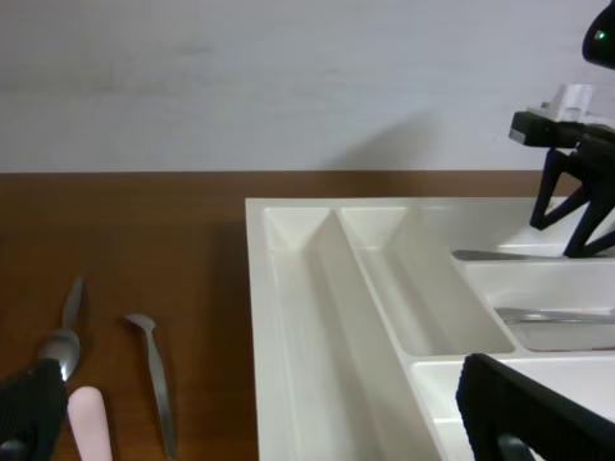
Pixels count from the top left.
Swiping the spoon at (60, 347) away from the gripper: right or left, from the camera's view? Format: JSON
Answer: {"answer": "left"}
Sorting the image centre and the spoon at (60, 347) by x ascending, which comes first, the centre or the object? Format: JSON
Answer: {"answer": "the object"}
